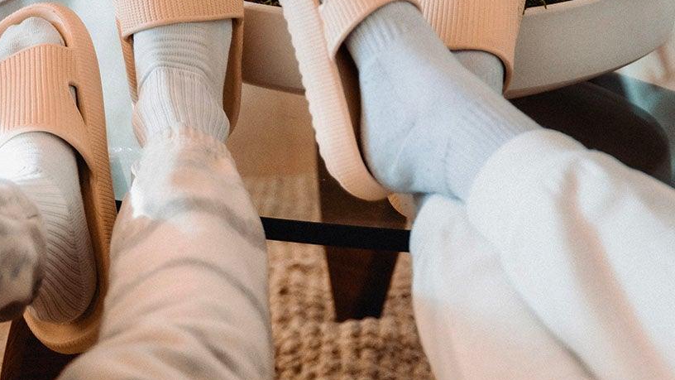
Q1. The white sock seen at 418,94 is how far from the camera? (Unit: inches)
A1. 39.6in

Q2. What is the true 3D distance from the white sock seen at 418,94 to the foam slide sandal seen at 59,116? (Unit: inches)
A2. 10.6in

